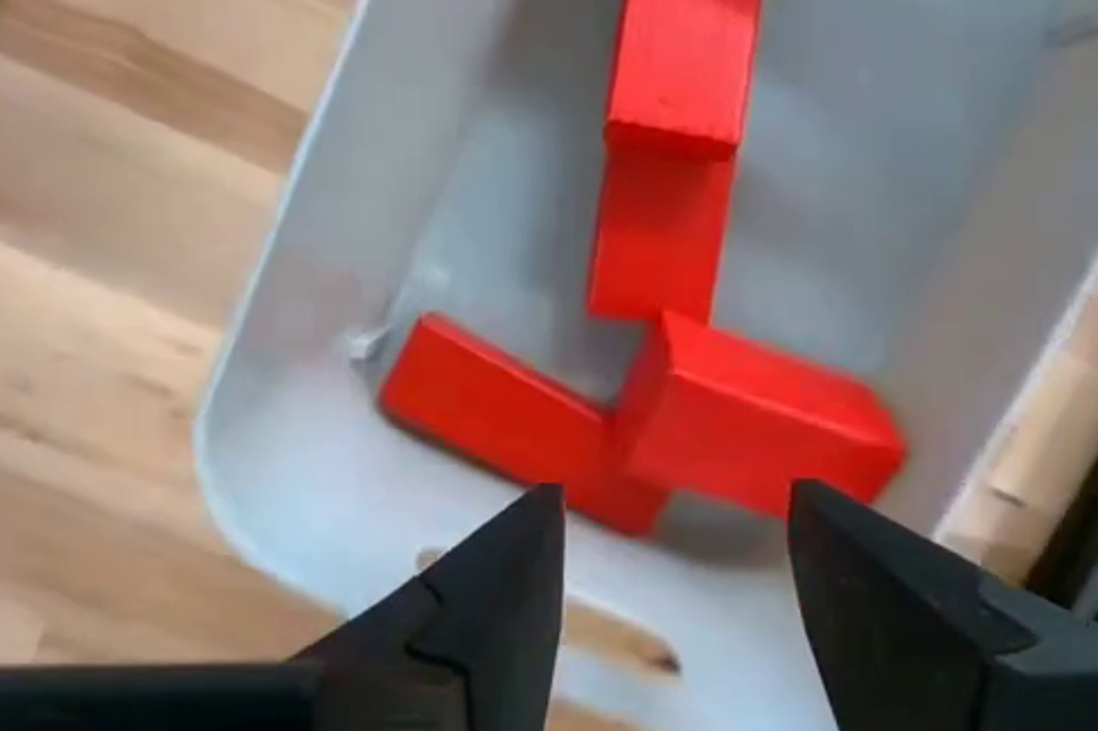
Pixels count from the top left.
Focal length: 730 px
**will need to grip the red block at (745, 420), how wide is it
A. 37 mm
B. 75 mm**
A

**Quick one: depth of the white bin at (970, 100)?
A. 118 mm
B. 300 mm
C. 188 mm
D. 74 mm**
C

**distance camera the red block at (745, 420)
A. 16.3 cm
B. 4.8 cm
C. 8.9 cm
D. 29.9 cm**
A

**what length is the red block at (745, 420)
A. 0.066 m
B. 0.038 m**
A

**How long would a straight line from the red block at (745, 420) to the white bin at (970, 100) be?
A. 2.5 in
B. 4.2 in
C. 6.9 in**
B

